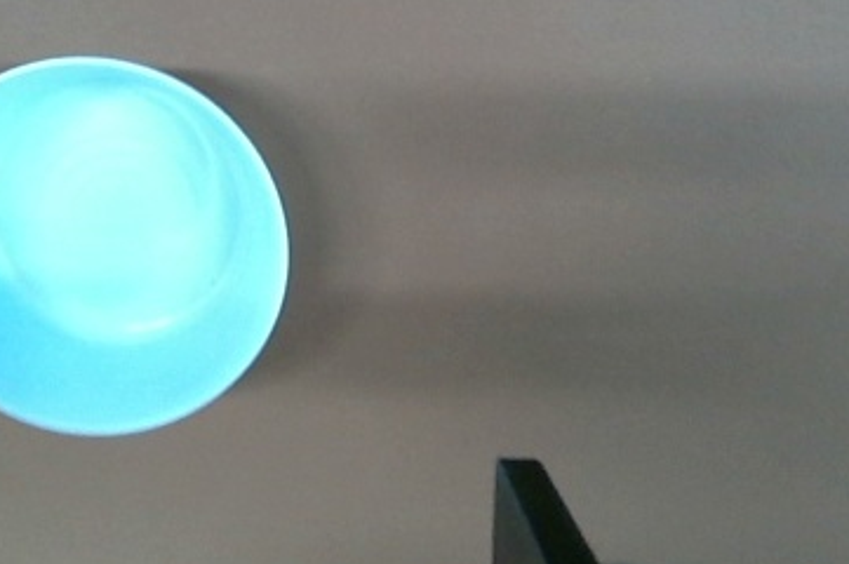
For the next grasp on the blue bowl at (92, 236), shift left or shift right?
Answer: Left
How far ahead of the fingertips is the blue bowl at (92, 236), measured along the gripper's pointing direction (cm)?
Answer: 15.5 centimeters
